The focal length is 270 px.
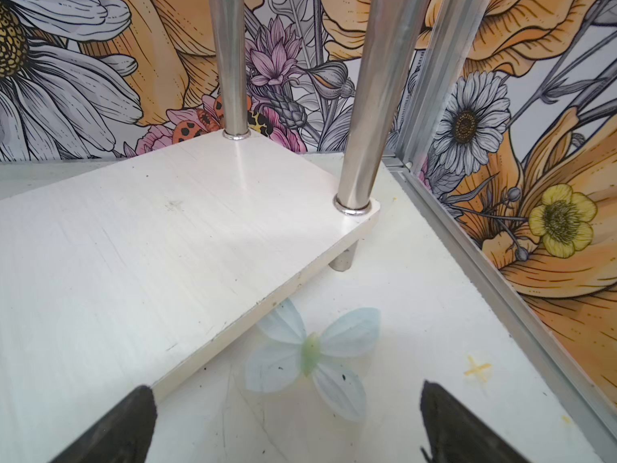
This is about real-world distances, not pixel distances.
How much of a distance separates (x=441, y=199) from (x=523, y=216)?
0.427 ft

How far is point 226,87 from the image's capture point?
0.267 meters

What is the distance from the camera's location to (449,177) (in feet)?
1.402

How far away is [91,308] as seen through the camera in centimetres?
13.5

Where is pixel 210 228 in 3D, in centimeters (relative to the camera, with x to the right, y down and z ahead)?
(-7.2, -0.1, 19.2)

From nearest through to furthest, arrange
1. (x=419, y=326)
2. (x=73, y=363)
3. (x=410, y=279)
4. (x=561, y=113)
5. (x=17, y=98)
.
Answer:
(x=73, y=363) < (x=419, y=326) < (x=410, y=279) < (x=561, y=113) < (x=17, y=98)

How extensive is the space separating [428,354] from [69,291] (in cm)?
24.3

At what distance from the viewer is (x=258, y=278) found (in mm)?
165

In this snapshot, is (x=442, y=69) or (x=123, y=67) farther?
(x=442, y=69)

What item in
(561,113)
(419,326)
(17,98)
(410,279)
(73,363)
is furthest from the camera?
(17,98)

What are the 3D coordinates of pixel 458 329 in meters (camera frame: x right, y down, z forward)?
(0.121, 0.076, 0.230)

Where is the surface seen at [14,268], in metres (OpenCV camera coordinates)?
(-0.177, 0.021, 0.147)

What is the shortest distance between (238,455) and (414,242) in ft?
0.798

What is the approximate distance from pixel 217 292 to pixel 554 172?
336 millimetres

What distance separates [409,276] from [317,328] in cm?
10.7

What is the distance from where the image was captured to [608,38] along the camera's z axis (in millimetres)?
252

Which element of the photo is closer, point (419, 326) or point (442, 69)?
point (419, 326)

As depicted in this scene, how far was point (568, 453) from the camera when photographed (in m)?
0.176

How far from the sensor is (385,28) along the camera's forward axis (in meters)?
0.151

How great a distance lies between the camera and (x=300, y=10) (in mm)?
348

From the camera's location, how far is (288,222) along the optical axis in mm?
206

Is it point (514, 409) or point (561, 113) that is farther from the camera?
point (561, 113)

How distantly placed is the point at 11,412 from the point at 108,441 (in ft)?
0.274
